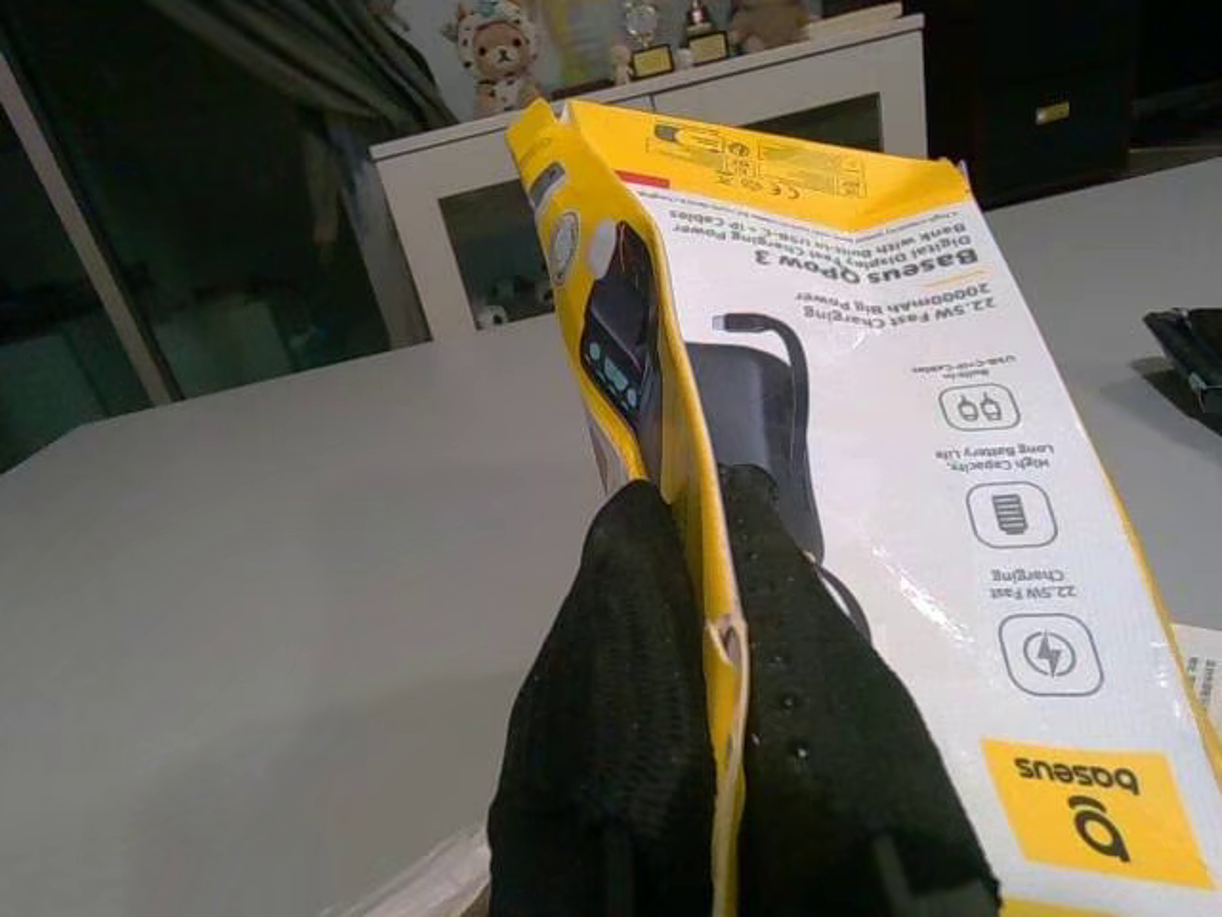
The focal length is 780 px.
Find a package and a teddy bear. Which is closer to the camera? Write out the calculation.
Package: at (799, 310), depth ~ 15.7 cm
Teddy bear: at (493, 37), depth ~ 116.9 cm
Comparison: 15.7 < 116.9
Closer: package
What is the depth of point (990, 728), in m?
0.103
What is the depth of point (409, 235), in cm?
102.5
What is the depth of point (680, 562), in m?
0.077
